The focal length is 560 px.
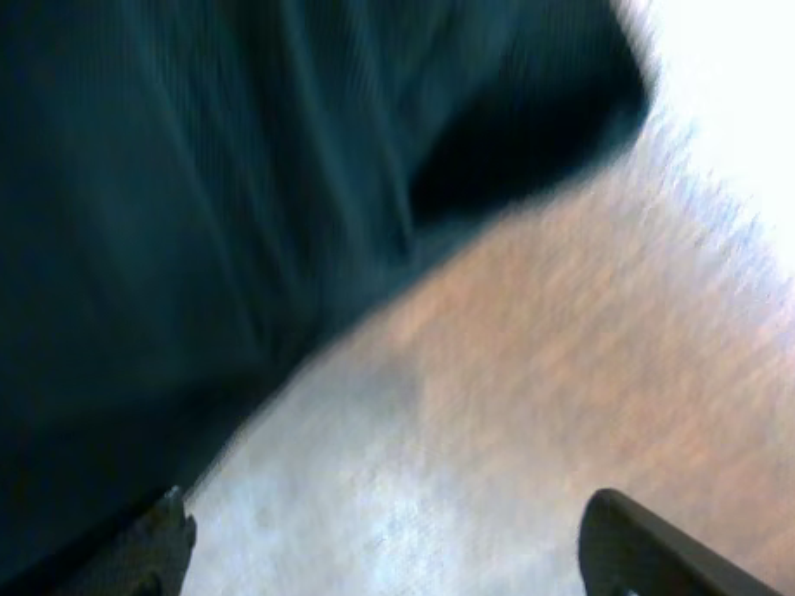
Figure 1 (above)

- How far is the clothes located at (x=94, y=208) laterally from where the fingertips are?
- left by 5.4 centimetres
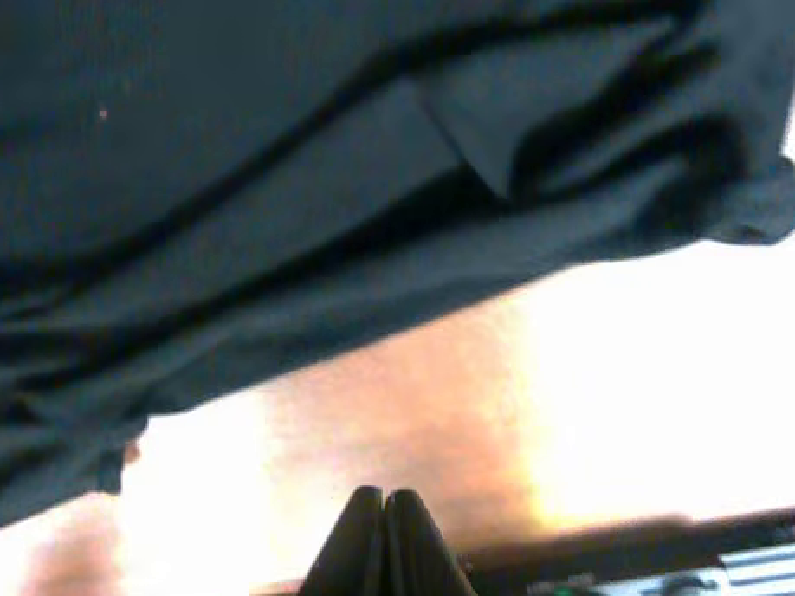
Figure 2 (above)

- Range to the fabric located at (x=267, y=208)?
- 26.0 centimetres
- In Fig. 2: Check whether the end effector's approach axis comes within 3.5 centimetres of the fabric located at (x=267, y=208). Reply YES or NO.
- NO
